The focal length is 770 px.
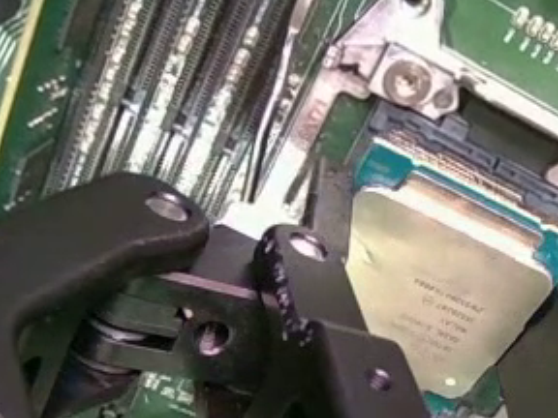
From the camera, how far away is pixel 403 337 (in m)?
0.147

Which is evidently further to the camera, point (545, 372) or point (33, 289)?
point (545, 372)

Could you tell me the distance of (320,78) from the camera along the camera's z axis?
5.82 inches

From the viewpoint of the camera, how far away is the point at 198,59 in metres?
0.149

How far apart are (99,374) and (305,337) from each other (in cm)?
3.1

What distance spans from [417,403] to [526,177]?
7.8 cm

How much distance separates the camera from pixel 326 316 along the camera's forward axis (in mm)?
97

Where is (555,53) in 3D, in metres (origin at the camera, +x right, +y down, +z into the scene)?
(0.051, -0.029, 0.141)

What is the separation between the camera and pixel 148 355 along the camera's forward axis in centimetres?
10.5

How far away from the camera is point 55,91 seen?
141mm

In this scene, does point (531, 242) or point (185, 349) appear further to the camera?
point (531, 242)

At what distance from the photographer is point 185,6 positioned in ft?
0.481

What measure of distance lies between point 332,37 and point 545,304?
64mm

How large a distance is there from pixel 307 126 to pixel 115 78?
0.037 m

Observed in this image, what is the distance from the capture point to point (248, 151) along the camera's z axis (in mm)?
155

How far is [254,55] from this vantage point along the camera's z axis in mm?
148

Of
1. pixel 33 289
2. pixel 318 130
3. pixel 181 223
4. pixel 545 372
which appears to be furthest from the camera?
pixel 318 130

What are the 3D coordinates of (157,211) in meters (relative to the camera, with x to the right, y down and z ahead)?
(-0.016, 0.001, 0.107)

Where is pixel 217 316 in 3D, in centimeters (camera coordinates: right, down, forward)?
(-0.8, 1.5, 10.7)

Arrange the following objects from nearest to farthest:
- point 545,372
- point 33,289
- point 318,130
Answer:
point 33,289 → point 545,372 → point 318,130

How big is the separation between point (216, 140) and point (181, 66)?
1.5 centimetres
